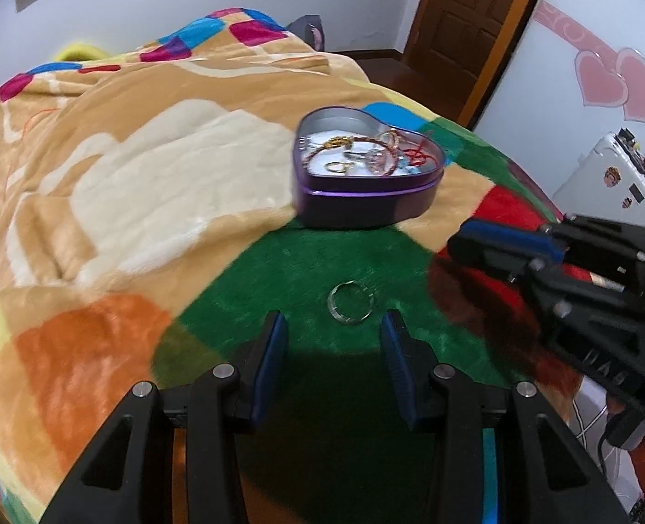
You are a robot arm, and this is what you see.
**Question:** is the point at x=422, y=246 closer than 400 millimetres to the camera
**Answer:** yes

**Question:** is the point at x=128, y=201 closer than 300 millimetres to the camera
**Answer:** yes

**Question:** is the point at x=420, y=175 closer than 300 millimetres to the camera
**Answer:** yes

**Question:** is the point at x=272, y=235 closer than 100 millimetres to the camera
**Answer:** no

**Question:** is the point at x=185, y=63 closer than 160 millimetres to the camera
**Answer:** no

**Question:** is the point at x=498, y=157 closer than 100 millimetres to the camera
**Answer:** no

